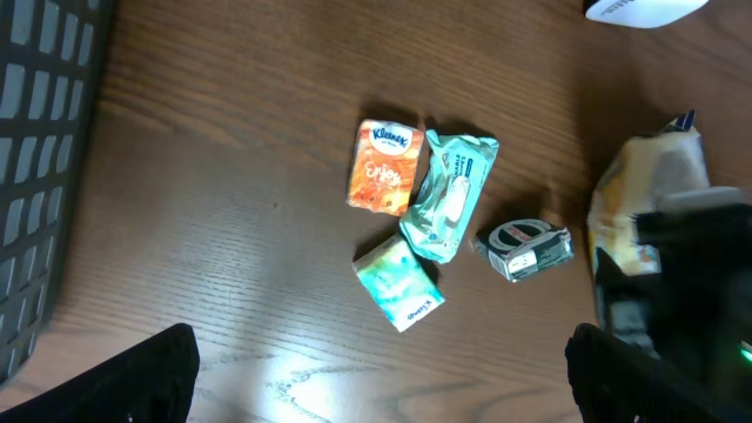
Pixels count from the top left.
Picture-wise, is the orange packet at [390, 141] up or down from the teal packet at [435, 221]? -> Up.
is the orange packet at [390, 141] too wide for a gripper opening of 30 mm? Write 1 for yes and 0 for no. -> 1
